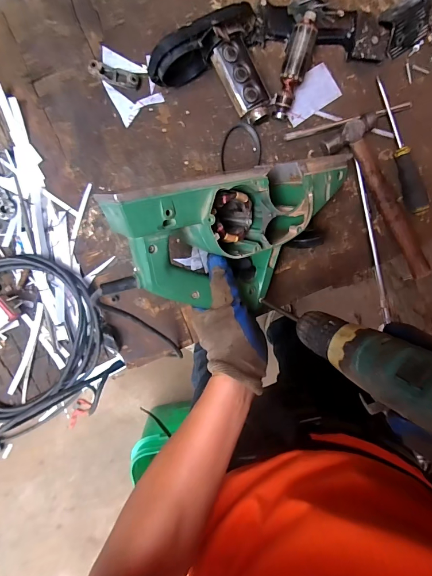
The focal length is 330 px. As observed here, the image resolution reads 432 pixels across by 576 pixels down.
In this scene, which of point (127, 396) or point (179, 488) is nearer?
point (179, 488)

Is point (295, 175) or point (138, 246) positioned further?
point (295, 175)

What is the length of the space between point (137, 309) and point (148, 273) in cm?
15.0

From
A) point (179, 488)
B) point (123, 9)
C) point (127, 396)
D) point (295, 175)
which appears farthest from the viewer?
point (127, 396)

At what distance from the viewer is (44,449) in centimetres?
130.7

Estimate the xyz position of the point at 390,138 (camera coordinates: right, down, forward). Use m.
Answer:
(0.245, -0.208, 0.461)

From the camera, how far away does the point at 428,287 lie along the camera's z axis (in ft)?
4.47

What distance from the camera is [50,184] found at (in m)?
0.42

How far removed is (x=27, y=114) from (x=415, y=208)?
525mm

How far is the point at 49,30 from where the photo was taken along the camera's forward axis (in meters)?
0.41

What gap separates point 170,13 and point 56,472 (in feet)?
5.03

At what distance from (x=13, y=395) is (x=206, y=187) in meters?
0.39

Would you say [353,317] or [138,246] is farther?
[353,317]

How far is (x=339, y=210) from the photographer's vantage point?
0.47 meters

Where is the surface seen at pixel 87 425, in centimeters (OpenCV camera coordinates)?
(-50.6, 54.0, 129.9)

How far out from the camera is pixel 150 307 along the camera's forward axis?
45.4 centimetres

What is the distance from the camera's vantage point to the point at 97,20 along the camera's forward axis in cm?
41.2

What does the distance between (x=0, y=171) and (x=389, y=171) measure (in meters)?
0.52

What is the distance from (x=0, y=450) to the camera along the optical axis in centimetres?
126.9

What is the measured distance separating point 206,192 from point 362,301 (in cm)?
127.0

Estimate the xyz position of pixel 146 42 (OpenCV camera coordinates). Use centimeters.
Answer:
(-9.0, -31.5, 42.3)

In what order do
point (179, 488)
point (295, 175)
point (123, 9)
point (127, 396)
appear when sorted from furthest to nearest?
point (127, 396) → point (123, 9) → point (295, 175) → point (179, 488)

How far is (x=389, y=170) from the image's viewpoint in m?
0.47
